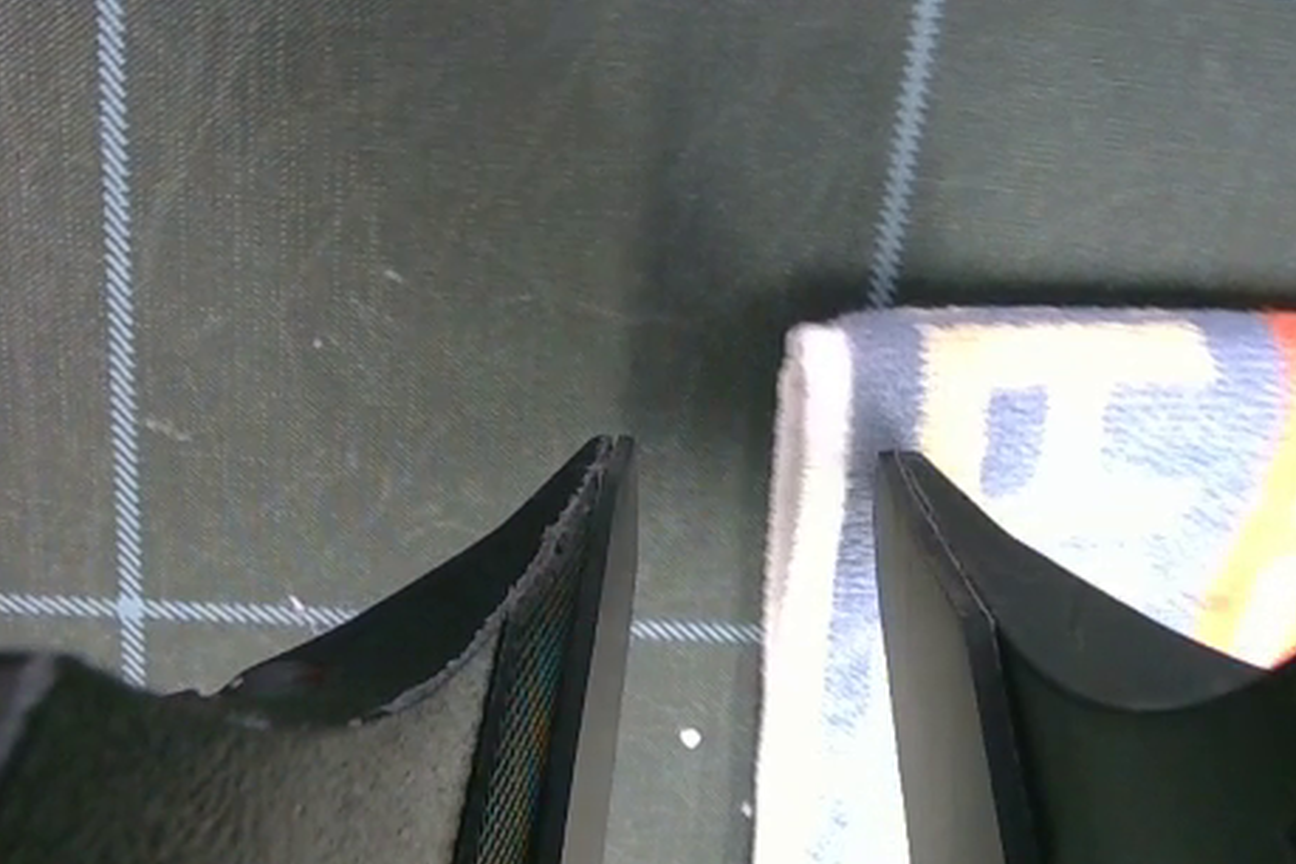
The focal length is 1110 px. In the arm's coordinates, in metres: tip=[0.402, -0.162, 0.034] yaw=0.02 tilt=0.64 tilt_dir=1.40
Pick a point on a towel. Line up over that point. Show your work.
Towel: pixel (1263, 478)
Going straight down, the gripper lands at: (739, 431)
Gap right in the image ≈ 0.078 m
Gap up in the image ≈ -0.007 m
Image right, in the arm's axes = (cos(yaw), sin(yaw)) = (cos(0.02), sin(0.02)) = (1.000, 0.020)
Image up, in the arm's axes = (-sin(yaw), cos(yaw)) = (-0.020, 1.000)
Move = gap right · image right + gap up · image up = 0.078 · (1.000, 0.020) + (-0.007) · (-0.020, 1.000) = (0.078, -0.005) m
Goal = tip + move = (0.402, -0.162) + (0.078, -0.005) = (0.480, -0.167) m
Length of the move = √(0.078² + (-0.005)²) = 0.078 m
Lined up before moving (within 0.02 m)? 0.078 ≥ 0.02, so no
